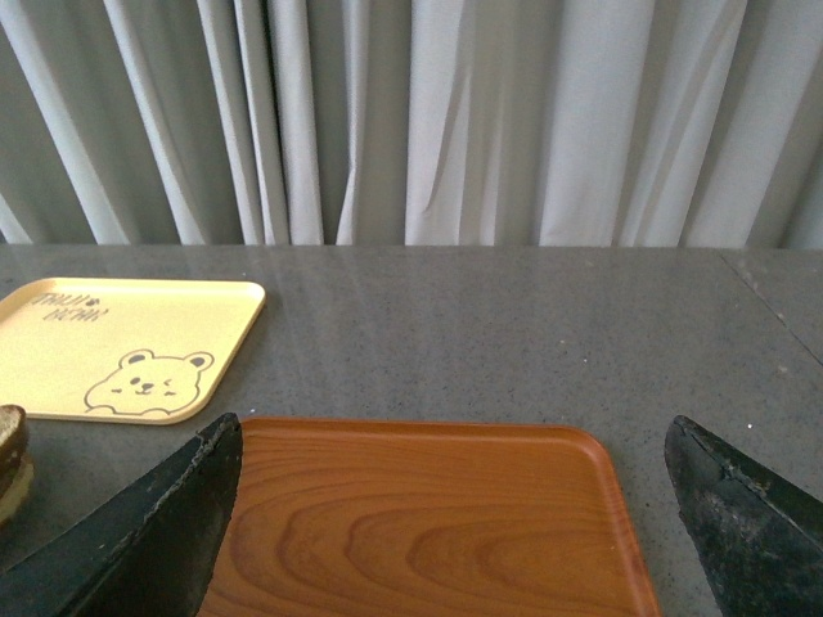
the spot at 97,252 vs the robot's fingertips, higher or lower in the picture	higher
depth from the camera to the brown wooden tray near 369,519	348 mm
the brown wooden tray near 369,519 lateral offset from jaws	37 mm to the left
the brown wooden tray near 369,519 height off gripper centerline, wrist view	226 mm down
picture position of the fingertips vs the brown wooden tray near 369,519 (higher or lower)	higher
